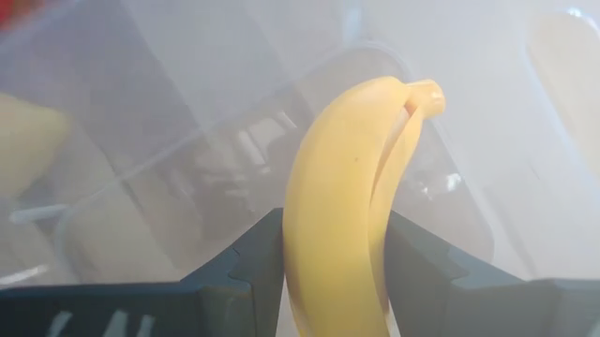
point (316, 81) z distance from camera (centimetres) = 13.1
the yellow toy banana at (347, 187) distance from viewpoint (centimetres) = 7.8
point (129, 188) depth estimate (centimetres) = 13.5
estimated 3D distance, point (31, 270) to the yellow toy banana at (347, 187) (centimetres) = 15.3
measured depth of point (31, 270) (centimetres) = 13.8
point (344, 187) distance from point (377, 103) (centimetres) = 2.5
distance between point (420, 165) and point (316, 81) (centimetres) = 5.8
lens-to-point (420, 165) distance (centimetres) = 13.3
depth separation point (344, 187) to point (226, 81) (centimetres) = 5.3
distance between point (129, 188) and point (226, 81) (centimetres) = 6.4
